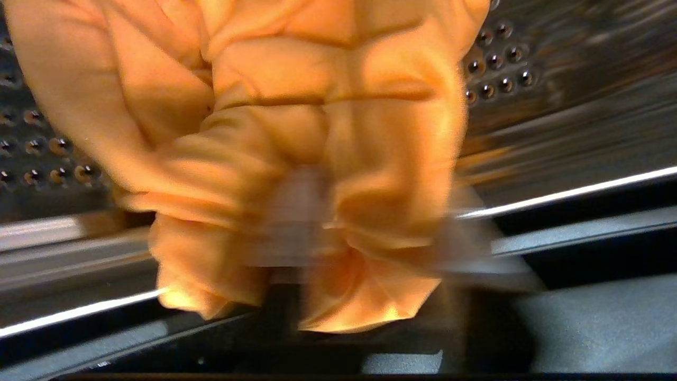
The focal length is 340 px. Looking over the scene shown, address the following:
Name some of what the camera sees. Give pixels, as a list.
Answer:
- orange garment (296, 133)

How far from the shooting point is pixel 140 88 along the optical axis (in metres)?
0.115

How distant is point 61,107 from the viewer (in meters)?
0.109
